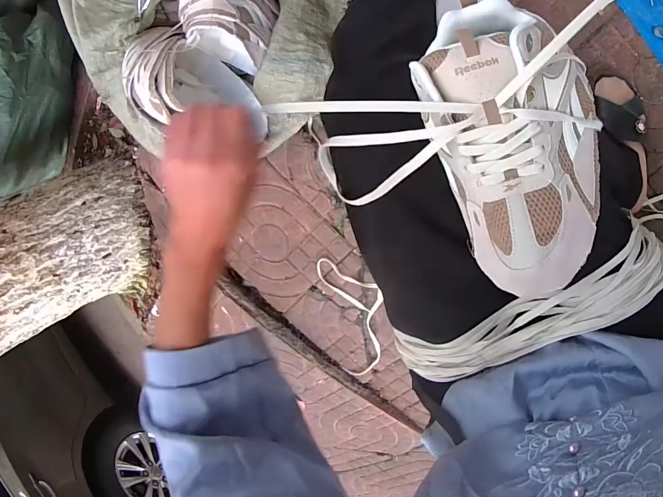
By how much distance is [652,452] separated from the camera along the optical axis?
153 mm

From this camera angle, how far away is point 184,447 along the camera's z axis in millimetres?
282

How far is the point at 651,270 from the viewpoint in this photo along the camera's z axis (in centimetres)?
27.2

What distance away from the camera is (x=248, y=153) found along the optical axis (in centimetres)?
28.4

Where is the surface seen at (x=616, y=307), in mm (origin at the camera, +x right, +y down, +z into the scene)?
(237, 58, 282)

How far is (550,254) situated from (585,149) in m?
0.097

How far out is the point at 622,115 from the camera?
0.466m

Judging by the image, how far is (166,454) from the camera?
28.8cm

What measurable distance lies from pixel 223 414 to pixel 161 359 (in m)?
0.070

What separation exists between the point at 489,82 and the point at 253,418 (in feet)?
1.134

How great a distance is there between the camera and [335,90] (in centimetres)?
33.5

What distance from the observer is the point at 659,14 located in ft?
1.311

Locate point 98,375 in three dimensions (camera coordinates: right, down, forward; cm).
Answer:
(-125.7, 67.6, 179.0)

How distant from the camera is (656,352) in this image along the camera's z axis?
262 mm

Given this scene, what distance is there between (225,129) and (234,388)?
20.8 centimetres

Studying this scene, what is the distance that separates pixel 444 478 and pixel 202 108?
32.2cm

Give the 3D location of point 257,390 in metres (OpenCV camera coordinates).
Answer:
(-0.073, 0.128, 0.352)

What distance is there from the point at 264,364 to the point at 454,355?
0.610 ft
